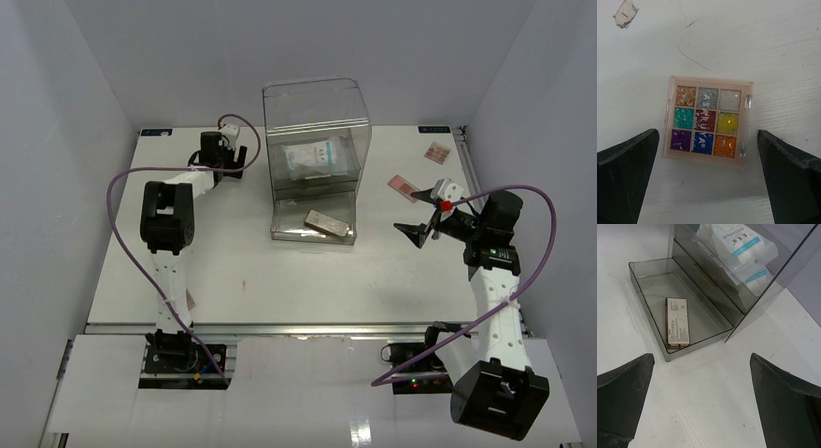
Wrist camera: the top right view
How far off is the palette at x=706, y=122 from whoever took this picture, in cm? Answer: About 15.7 cm.
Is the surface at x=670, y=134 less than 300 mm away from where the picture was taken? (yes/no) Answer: Yes.
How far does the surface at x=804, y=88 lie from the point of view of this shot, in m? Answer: About 0.145 m.
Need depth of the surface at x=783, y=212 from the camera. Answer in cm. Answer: About 9.3 cm.
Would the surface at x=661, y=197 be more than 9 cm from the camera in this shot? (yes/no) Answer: Yes.
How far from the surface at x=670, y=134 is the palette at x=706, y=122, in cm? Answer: About 3.4 cm.
